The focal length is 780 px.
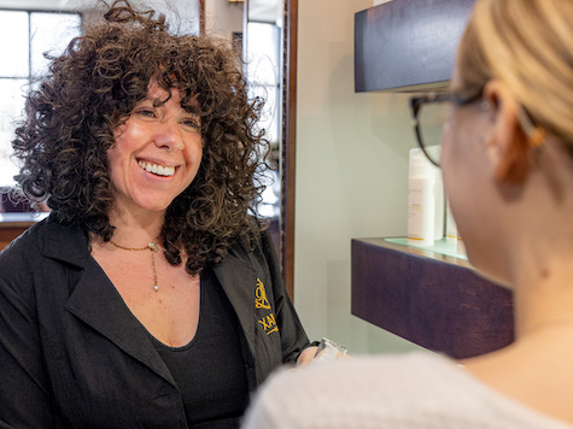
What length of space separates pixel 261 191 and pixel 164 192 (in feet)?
1.28

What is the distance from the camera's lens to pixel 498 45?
56 centimetres

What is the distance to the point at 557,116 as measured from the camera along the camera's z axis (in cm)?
53

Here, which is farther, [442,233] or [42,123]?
[442,233]

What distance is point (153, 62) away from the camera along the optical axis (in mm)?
1548

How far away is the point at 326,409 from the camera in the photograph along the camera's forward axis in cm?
51

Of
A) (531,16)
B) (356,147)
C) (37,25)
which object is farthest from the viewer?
(356,147)

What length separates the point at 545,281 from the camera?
1.97 ft

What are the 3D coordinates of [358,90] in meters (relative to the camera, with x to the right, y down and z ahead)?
(0.21, -0.36, 2.32)

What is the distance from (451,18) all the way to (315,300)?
1178 mm

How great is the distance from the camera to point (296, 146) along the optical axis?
260 centimetres

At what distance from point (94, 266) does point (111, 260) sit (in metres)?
0.08

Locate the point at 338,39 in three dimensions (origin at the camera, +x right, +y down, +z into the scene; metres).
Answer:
(0.17, -0.58, 2.60)

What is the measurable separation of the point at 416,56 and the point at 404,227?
31.0 inches

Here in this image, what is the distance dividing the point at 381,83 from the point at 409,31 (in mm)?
204

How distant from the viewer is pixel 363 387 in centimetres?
52

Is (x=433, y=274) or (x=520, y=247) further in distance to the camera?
(x=433, y=274)

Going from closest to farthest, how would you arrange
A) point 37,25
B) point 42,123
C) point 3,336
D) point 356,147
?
point 3,336, point 42,123, point 37,25, point 356,147

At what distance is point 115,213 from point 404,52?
901mm

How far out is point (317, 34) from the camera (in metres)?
2.58

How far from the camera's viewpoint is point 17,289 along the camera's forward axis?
4.59ft

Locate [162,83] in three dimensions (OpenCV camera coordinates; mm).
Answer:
(-249, -262, 1563)

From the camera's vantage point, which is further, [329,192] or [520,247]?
[329,192]
